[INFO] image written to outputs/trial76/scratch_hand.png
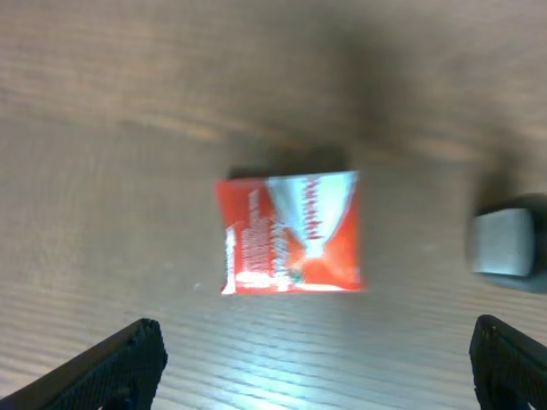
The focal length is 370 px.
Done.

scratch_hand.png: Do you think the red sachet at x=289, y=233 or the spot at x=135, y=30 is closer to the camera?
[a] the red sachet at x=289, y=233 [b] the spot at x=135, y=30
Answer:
a
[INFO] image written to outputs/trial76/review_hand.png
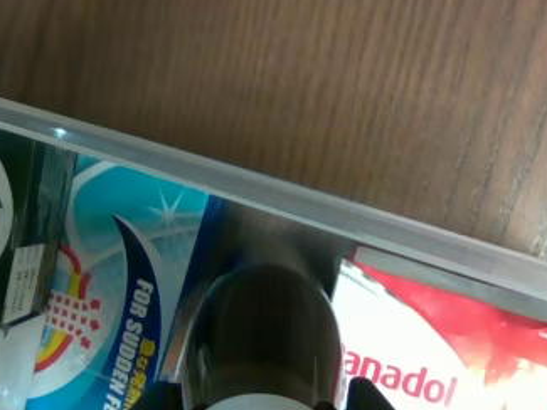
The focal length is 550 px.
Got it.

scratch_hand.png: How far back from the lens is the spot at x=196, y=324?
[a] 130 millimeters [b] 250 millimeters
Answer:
b
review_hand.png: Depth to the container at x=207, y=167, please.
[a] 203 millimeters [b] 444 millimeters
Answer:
a
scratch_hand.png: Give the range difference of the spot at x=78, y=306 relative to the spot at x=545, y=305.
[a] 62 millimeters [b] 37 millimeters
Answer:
b
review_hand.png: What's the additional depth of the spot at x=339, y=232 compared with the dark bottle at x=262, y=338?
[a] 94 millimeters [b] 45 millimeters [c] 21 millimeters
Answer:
a
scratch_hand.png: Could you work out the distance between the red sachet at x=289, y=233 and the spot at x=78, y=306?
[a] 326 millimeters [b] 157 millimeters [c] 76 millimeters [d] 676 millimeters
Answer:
b
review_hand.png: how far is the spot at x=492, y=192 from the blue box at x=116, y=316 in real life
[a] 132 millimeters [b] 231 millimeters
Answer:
a
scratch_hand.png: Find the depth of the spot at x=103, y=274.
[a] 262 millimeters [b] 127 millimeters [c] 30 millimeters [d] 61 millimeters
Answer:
a
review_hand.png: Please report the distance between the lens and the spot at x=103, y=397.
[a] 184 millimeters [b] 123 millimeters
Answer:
a
